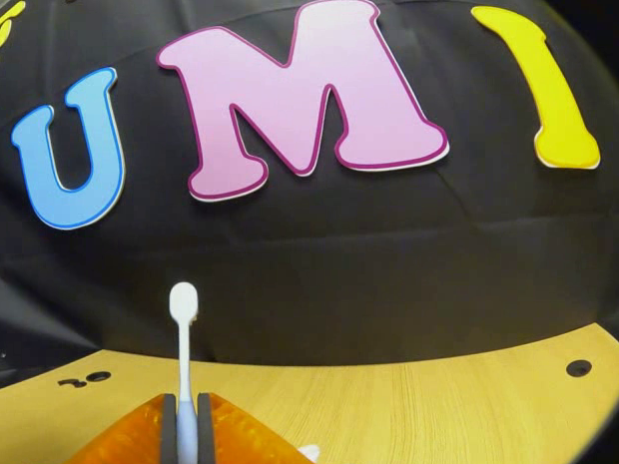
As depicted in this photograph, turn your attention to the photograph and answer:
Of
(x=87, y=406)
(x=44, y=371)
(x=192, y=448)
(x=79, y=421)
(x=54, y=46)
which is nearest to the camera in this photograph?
(x=192, y=448)

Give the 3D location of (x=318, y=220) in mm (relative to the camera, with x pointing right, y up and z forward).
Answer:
(13, 17, 416)

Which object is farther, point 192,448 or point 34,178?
point 34,178

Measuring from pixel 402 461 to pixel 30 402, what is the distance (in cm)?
58.3

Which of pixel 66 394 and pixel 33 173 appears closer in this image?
pixel 66 394

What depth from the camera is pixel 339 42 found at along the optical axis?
36.6 centimetres

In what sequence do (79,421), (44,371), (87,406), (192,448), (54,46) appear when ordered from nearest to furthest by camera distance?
(192,448)
(79,421)
(87,406)
(54,46)
(44,371)

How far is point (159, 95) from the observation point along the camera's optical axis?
41.0 cm

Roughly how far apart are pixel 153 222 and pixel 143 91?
24.0cm

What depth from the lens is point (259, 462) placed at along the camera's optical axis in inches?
2.99

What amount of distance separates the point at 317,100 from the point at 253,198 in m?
0.17

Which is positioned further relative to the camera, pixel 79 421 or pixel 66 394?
pixel 66 394

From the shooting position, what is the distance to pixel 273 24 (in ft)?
1.22

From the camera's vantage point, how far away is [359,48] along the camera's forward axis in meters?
0.36

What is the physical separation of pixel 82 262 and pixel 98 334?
19.4cm

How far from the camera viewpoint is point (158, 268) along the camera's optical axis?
47.1cm

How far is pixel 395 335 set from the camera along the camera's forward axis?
43.5 cm

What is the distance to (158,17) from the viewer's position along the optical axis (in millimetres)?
388

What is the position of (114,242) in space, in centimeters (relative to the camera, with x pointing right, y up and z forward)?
(-32.2, -1.8, 46.8)

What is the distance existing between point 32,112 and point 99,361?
0.63 metres

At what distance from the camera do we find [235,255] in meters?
0.45

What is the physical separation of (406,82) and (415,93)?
1.9 centimetres

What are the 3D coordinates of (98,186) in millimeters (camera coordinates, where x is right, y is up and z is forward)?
(-338, 95, 446)
